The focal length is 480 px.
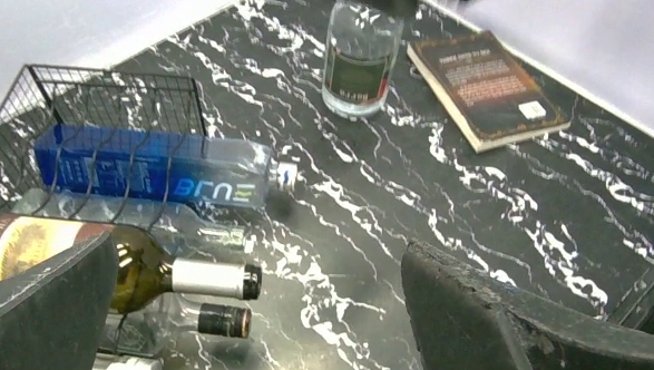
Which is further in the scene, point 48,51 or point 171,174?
point 48,51

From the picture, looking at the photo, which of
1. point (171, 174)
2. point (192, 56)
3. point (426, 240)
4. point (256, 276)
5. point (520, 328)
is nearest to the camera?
point (520, 328)

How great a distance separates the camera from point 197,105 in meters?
0.618

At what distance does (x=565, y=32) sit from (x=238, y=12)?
51.2cm

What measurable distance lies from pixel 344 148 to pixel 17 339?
58.7 centimetres

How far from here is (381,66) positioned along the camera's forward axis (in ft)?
2.027

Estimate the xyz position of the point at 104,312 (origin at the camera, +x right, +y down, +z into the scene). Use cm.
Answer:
(-6.5, 3.7, 13.3)

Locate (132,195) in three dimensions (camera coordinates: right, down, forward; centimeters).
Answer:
(-23.4, 1.3, 55.5)

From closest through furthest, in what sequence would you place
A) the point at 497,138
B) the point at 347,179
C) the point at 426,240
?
the point at 426,240, the point at 347,179, the point at 497,138

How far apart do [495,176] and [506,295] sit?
1.911ft

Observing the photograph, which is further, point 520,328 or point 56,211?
point 56,211

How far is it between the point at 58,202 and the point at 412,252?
0.557m

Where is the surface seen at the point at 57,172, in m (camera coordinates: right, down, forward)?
(-0.322, -0.015, 0.539)

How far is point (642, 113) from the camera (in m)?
0.738

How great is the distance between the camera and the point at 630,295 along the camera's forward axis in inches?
22.64

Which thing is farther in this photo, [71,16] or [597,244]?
[71,16]

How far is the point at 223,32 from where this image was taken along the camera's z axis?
2.557ft

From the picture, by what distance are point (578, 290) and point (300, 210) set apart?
1.063 feet

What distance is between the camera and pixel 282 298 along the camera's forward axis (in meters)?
0.532

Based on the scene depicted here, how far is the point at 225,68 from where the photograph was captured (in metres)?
0.731

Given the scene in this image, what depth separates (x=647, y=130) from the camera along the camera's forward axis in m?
0.722

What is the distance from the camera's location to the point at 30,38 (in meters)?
0.625

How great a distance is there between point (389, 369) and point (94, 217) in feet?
1.258
